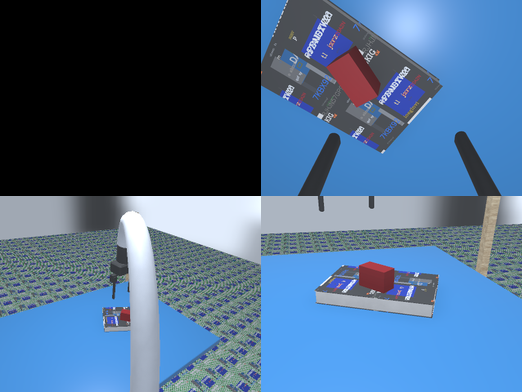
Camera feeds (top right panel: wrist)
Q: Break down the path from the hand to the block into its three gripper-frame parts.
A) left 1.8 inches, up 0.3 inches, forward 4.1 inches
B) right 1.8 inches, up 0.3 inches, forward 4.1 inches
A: A)
